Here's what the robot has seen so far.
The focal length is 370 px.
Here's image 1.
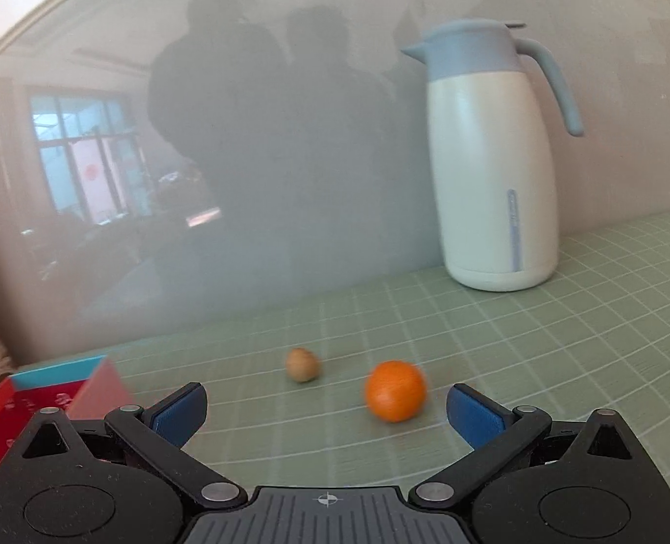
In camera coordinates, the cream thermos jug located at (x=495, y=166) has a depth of 11.5 in.
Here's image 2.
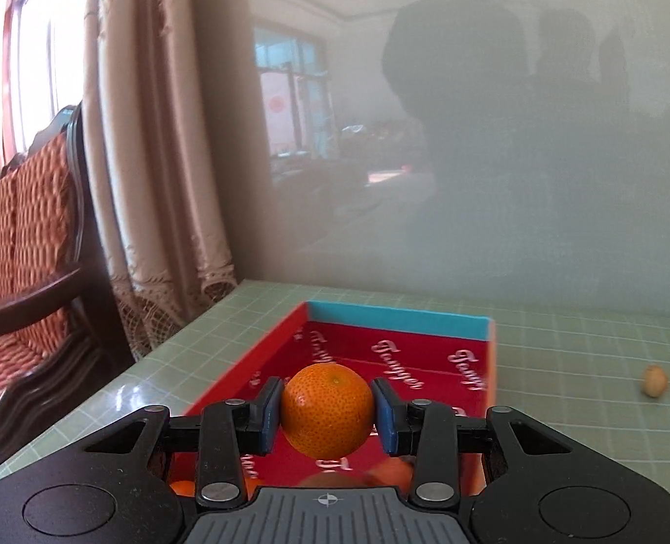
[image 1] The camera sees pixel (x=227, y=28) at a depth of 13.8 in.
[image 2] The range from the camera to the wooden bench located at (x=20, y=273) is 28.1 in.
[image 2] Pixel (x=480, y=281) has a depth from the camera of 17.7 in.
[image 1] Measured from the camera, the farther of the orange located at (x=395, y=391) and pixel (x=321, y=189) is pixel (x=321, y=189).
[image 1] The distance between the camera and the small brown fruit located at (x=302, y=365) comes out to 10.7 in.
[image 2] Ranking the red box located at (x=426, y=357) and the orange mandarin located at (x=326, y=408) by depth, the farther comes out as the red box.
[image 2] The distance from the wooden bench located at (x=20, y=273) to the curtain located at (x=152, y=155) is 25.3 in.
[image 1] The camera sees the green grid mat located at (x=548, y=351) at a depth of 9.3 in.
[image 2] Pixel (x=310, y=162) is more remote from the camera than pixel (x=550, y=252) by 4.1 in.
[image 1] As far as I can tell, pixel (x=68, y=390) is 11.0 in from the camera.
